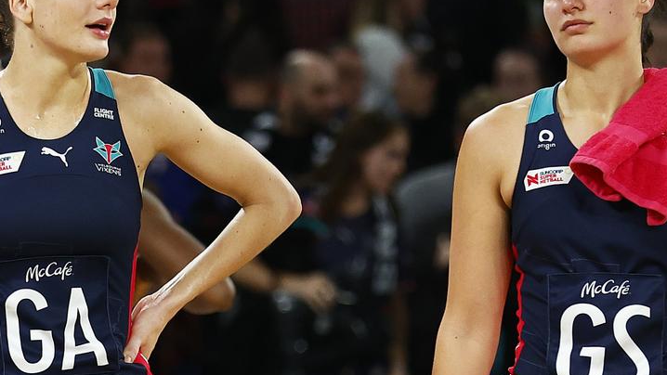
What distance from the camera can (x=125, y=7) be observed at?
70.0ft

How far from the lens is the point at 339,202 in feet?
50.0

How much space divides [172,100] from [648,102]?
1201mm

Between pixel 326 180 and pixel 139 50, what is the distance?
7.77ft

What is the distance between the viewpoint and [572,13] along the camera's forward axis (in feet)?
26.4

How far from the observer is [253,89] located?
16903 millimetres

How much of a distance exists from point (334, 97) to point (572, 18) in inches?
347

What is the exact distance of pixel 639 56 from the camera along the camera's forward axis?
27.0 feet

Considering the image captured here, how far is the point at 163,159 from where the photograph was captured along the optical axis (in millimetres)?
15845

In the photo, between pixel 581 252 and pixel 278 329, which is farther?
pixel 278 329

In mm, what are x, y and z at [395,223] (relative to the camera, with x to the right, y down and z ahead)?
(257, 149, 15340)

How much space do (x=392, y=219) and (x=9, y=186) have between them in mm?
7347

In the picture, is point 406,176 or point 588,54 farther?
point 406,176

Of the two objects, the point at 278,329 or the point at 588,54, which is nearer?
the point at 588,54

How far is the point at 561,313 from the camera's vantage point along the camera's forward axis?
7810 millimetres

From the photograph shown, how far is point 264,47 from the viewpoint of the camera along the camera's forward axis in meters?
17.2

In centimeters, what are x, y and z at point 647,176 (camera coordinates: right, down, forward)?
(66, -2, 775)

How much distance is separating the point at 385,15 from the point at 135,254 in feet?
36.2

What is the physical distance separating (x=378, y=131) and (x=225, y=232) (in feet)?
21.5

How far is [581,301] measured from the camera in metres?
7.78

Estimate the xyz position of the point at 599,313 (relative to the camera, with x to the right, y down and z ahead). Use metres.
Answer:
(0.56, 0.26, 7.75)
